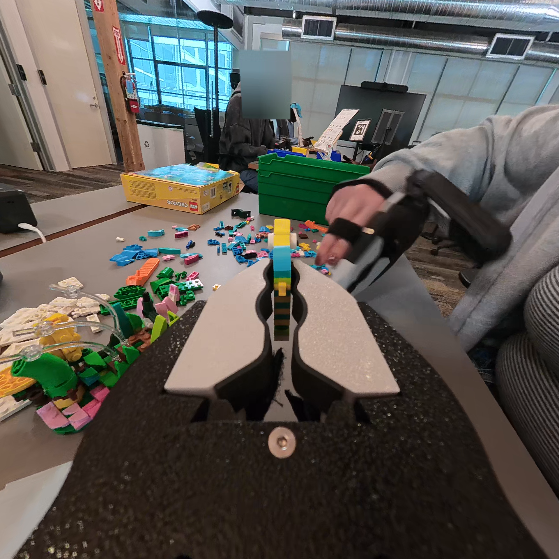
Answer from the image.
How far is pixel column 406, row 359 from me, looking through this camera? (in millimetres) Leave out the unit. 72
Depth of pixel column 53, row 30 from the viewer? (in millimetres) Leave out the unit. 3117
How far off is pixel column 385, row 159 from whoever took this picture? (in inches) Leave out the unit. 12.9
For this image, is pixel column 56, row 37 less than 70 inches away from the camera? no
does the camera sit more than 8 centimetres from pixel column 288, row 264 yes
